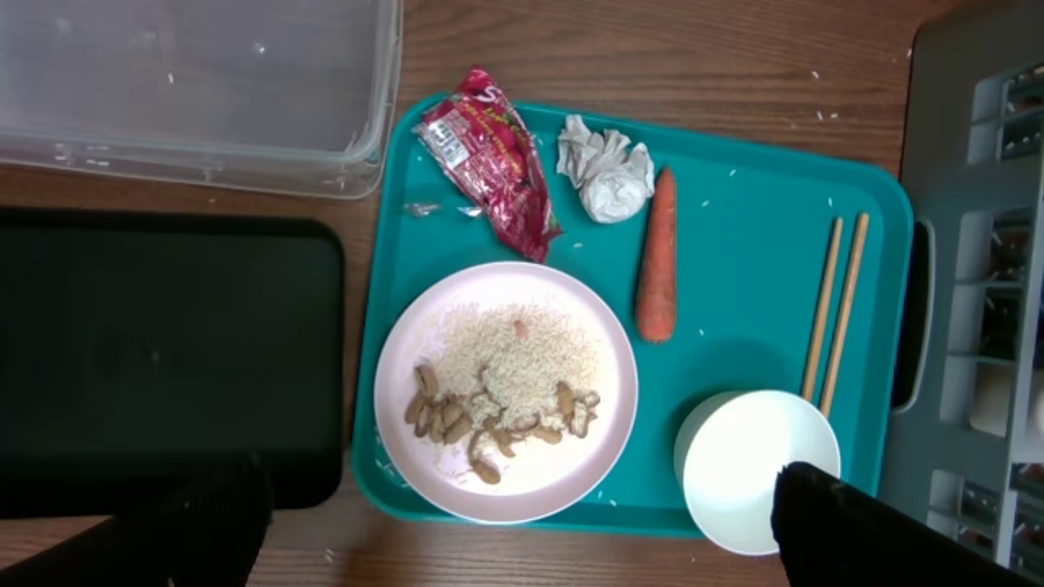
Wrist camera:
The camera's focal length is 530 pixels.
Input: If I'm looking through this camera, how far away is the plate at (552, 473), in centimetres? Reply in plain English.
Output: In camera coordinates, the plate at (552, 473) has a depth of 39.1 centimetres.
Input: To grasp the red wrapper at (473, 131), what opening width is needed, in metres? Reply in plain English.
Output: To grasp the red wrapper at (473, 131), the gripper must open about 0.056 metres.
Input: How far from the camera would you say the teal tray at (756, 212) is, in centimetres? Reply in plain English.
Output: From the lens, the teal tray at (756, 212) is about 41.6 centimetres away.
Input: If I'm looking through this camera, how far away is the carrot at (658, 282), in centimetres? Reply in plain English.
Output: The depth of the carrot at (658, 282) is 38.2 centimetres.
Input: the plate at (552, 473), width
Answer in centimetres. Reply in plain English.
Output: Width-wise, the plate at (552, 473) comes in at 18.7 centimetres.
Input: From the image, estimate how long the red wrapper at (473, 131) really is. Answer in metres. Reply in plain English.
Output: Based on the photo, the length of the red wrapper at (473, 131) is estimated at 0.118 metres.
